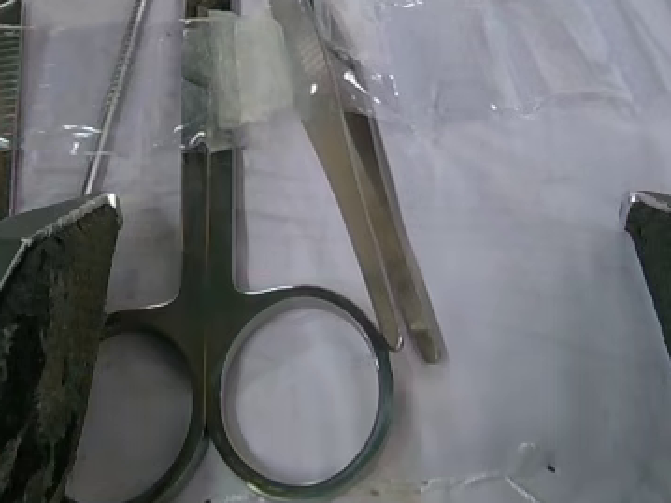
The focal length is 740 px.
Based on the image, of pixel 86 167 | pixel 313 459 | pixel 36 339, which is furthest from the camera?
pixel 86 167

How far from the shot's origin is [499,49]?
12.6 cm

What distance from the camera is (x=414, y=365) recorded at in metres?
0.097

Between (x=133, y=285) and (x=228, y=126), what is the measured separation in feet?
0.097

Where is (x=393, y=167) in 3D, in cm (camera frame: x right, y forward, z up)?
(0.9, 11.3, 1.3)

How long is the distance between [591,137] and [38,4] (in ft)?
0.337

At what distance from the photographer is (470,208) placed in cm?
10.9

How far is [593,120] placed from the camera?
0.118 metres

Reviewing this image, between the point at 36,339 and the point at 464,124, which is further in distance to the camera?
the point at 464,124

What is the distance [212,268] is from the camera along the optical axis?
104mm

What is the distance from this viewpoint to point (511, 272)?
0.342 feet

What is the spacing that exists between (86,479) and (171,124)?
54 millimetres

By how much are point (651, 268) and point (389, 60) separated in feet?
0.176

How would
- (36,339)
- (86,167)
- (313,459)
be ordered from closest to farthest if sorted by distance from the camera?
1. (36,339)
2. (313,459)
3. (86,167)

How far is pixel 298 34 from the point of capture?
12.6cm

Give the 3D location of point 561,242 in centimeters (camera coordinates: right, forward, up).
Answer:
(3.2, 10.6, 0.2)

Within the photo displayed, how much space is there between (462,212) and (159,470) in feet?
0.178

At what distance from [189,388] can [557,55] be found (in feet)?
0.269

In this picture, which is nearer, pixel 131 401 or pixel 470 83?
pixel 131 401

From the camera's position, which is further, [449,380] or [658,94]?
[658,94]

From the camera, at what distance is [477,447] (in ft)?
0.302

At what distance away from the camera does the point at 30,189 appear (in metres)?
0.111

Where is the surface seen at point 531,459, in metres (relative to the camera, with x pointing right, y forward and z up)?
(0.023, 0.091, -0.024)
